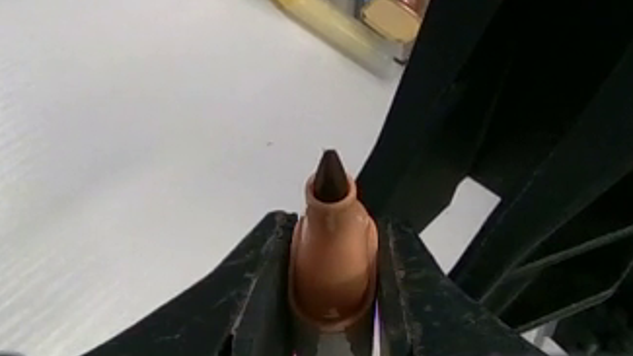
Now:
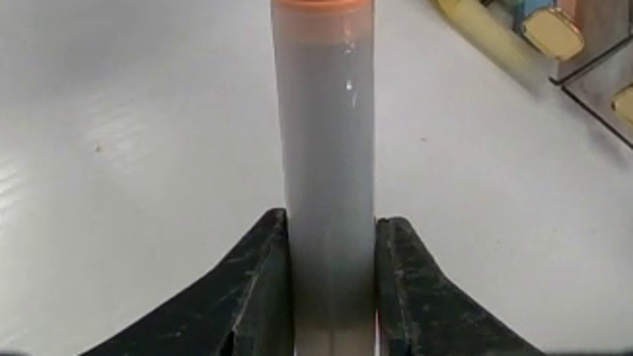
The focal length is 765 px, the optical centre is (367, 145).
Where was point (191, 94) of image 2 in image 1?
[14, 135]
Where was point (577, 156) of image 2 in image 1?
hidden
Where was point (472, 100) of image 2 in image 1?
[318, 92]
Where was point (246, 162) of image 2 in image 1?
[82, 198]
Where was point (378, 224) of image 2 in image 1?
on the gripper
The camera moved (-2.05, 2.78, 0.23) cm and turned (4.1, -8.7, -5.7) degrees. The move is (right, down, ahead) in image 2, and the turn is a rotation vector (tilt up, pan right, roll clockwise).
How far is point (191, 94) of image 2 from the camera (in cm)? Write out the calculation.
In image 1: (14, 135)
Lens distortion: small
Corrected for the turn = (14, 135) rotated by (-4.1, 8.7, 5.7) degrees = (146, 161)
Disparity in y = 161 − 94 = 67 px
Pixels from centre = 161 − 145 = 16 px
Depth = (focal length × move down − pixels from centre × move ahead) / disparity = (765 × 2.78 − 16 × 0.23) / 67 = (2126.7 − 3.68) / 67 = 2123.02 / 67 = 31.7 cm
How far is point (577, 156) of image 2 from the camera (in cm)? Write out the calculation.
In image 1: hidden, so can't triangulate
Depth by eye ≈ 48.3 cm
